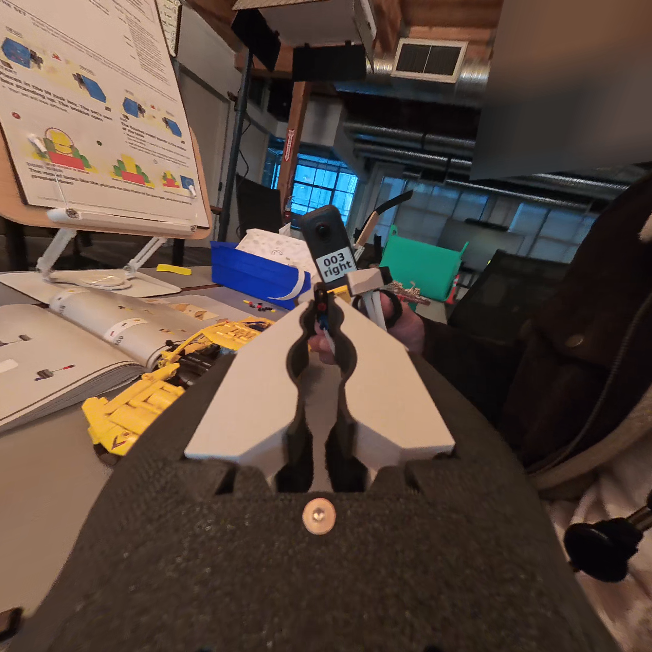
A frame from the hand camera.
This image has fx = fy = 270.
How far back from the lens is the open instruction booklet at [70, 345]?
0.281 m
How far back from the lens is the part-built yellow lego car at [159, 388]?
0.228 m
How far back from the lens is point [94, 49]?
0.400 m
